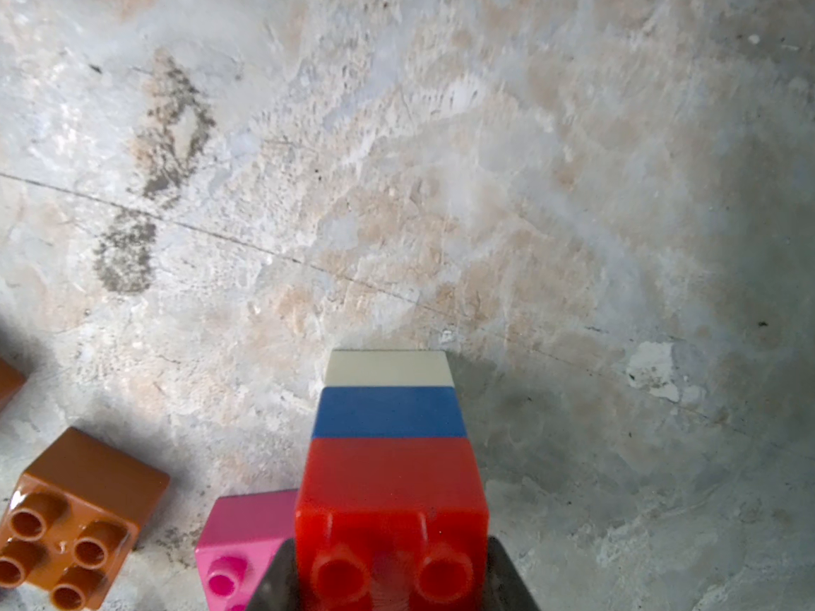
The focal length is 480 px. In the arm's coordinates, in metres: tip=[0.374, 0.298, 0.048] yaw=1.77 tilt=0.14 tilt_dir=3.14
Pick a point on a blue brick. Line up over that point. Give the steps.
Blue brick: pixel (357, 412)
Going straight down, the gripper lands at: (385, 562)
Error right in the picture ≈ -0.007 m
Error up in the picture ≈ 0.023 m
Picture right, in the arm's axes = (cos(yaw), sin(yaw)) = (cos(1.77), sin(1.77)) = (-0.198, 0.980)
Picture up, in the arm's axes = (-sin(yaw), cos(yaw)) = (-0.980, -0.198)
Move = error right · picture right + error up · picture up = -0.007 · (-0.198, 0.980) + 0.023 · (-0.980, -0.198) = (-0.021, -0.011) m
New position = tip + move = (0.374, 0.298) + (-0.021, -0.011) = (0.353, 0.287) m
Length of the move = √((-0.021)² + (-0.011)²) = 0.024 m
Lined up before moving (within 0.02 m)? 0.024 ≥ 0.02, so no
